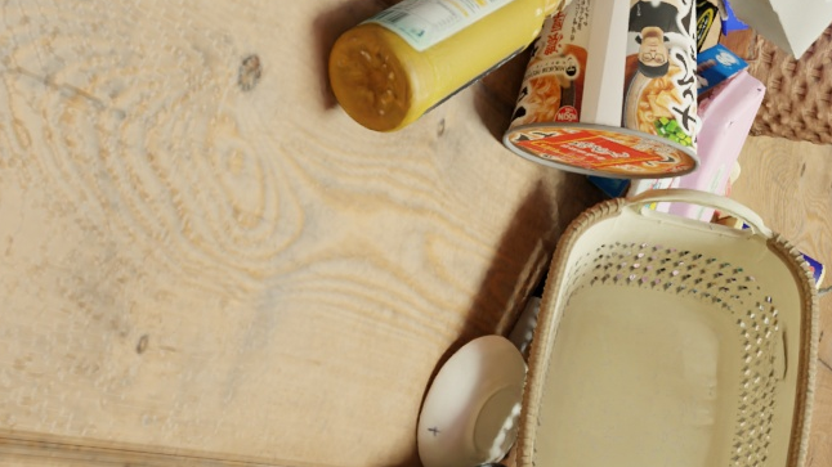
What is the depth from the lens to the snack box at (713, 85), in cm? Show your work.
Edges: (735, 53), (608, 197)
True size parallel to the image plane ≈ 14.7 cm
Apparent size = √((735 − 608)² + (197 − 53)²) = 192 px
Focal length ≈ 1180 px
Distance from the camera = focal length × true size / apparent size = 1180 × 14.7 / 192 = 90.3 cm
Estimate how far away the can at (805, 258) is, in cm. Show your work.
Edges: (714, 210), (831, 289)
True size parallel to the image plane ≈ 12.7 cm
Apparent size = √((831 − 714)² + (289 − 210)²) = 141 px
Distance from the camera = focal length × true size / apparent size = 1180 × 12.7 / 141 = 106.3 cm
